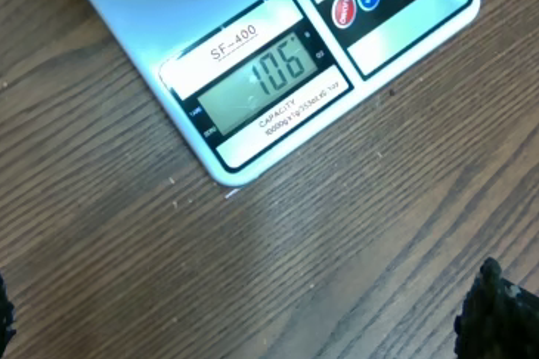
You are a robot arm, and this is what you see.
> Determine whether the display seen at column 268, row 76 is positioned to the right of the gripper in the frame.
Yep.
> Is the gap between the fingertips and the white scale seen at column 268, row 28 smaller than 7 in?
Yep.
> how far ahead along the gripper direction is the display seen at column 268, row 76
Around 12.7 cm.
